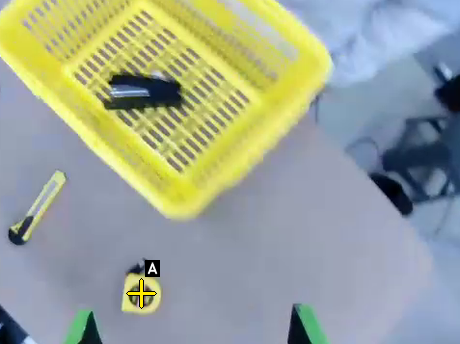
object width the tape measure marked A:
6 centimetres
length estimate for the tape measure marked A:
9 centimetres
